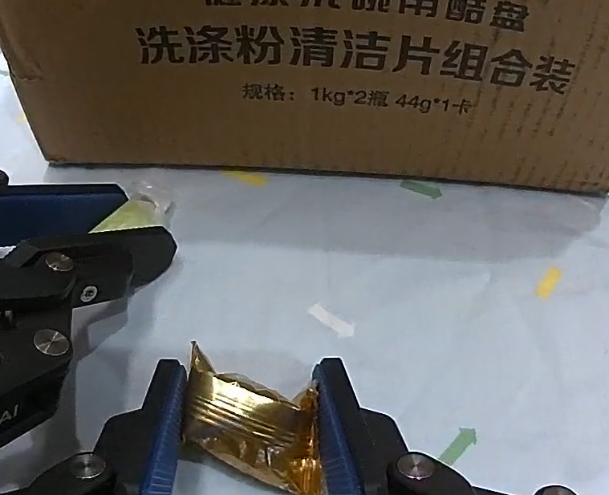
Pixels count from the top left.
Depth estimate for the spot at (156, 313), please. In millimetres, please.
Answer:
It's about 141 millimeters away.
Depth estimate for the spot at (529, 26), please. In millimetres, please.
Answer:
It's about 122 millimeters away.
Depth estimate for the spot at (214, 246), please. In millimetres, please.
Answer:
It's about 157 millimeters away.
Depth estimate for the spot at (298, 471), please. In millimetres, please.
Answer:
It's about 108 millimeters away.
Depth estimate for the spot at (300, 199), please. In millimetres, please.
Answer:
It's about 171 millimeters away.
